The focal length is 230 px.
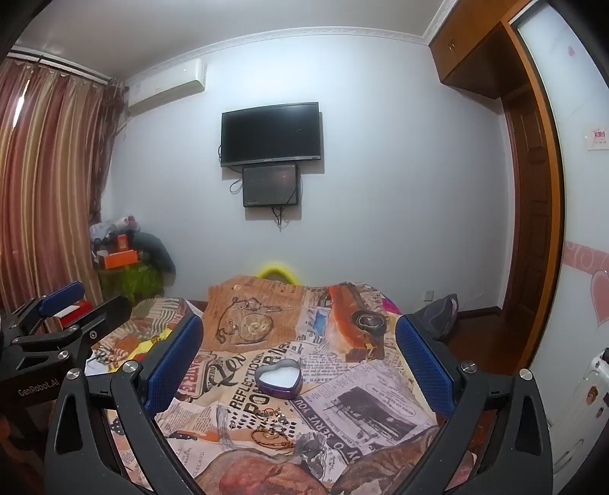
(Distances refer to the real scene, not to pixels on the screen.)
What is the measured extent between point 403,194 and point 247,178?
1134 mm

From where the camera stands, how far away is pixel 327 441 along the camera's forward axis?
0.942 ft

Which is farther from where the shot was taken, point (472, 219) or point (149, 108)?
point (149, 108)

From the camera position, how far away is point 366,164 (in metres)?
1.553

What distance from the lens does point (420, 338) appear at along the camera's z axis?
0.089 meters

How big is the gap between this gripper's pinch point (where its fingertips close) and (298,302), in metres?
0.883

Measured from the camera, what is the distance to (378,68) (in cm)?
138.1

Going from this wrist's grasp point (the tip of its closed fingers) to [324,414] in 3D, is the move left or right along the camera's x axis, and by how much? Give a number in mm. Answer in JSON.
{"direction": "right", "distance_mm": 49}

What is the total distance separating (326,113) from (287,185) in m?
0.632

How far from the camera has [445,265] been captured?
5.308ft

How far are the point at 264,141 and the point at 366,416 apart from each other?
64.86 inches

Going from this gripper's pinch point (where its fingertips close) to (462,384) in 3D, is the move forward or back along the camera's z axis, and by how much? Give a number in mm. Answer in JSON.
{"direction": "back", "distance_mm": 71}

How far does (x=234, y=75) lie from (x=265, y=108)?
1.724ft

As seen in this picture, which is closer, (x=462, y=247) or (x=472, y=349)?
(x=472, y=349)

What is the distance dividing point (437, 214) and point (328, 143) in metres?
0.976

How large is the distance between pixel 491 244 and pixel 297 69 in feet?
7.162

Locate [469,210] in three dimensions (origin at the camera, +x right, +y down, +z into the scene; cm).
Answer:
(139.8, -33.3, 150.4)

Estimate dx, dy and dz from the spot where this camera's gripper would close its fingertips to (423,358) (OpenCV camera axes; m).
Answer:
(0.053, 0.009, -0.047)

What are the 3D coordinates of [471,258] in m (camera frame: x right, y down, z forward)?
(1.468, 0.057, 1.576)

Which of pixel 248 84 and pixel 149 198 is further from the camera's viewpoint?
pixel 149 198

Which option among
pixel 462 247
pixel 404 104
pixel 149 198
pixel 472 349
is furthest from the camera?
pixel 149 198

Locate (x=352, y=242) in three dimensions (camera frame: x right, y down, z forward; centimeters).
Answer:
(40.3, -6.7, 167.0)

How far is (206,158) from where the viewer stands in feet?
5.488

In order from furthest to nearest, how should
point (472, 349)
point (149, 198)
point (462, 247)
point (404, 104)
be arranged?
point (149, 198), point (462, 247), point (404, 104), point (472, 349)

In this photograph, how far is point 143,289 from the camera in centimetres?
157.5

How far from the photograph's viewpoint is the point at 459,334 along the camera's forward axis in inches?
59.01

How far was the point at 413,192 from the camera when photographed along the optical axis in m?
1.546
